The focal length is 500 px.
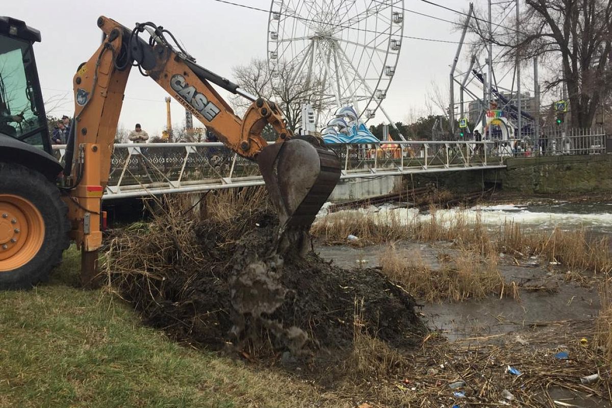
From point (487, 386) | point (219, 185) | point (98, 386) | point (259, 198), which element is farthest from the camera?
point (219, 185)

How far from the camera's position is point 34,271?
4.90m

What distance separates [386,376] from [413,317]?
1.29 meters

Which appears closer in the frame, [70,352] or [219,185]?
[70,352]

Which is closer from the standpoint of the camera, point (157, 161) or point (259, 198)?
point (259, 198)

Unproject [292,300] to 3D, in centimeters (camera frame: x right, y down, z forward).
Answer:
(-12, 87, 449)

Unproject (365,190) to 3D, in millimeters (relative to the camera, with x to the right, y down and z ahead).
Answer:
(2604, -592, 21875)

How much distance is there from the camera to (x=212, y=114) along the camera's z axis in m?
4.94

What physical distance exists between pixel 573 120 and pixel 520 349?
25759mm

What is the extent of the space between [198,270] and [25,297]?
1666 mm

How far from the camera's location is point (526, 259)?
940 cm

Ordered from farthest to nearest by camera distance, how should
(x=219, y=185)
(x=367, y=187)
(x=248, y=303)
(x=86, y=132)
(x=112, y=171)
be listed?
(x=367, y=187), (x=219, y=185), (x=112, y=171), (x=86, y=132), (x=248, y=303)

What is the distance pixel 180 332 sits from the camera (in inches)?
189

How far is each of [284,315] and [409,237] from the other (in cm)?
824

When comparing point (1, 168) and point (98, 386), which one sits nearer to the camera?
point (98, 386)

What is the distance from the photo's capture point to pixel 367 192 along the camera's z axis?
2194 centimetres

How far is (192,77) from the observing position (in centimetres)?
502

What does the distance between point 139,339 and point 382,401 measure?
2.08 metres

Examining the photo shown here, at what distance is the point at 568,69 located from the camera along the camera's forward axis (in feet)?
83.6

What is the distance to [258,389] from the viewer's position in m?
3.64

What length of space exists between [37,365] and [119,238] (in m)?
2.72

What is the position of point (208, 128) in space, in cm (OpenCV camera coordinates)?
(-96, -74, 494)

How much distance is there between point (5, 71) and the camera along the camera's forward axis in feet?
17.3
